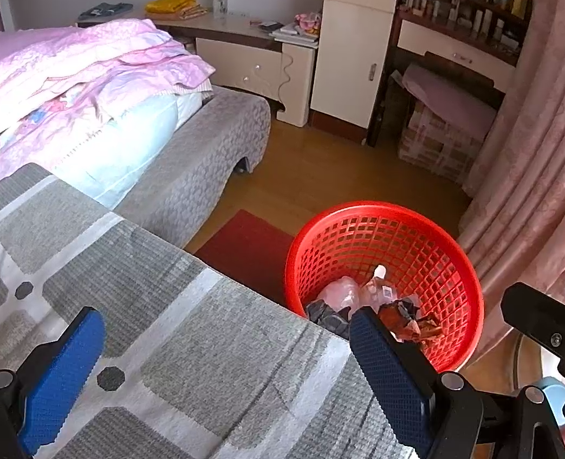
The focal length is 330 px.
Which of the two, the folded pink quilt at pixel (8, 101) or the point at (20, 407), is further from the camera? The folded pink quilt at pixel (8, 101).
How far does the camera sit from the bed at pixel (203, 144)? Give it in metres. ~0.876 m.
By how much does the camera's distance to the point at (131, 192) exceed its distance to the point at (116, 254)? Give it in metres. ~0.509 m.
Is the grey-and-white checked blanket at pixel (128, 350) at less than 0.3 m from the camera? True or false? True.
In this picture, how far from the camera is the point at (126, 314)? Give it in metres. ~0.197 m.
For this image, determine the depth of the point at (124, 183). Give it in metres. ~0.712 m.
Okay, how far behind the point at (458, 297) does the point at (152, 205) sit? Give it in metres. ~0.418 m.
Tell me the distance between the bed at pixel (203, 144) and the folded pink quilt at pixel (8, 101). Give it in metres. ~0.530 m.
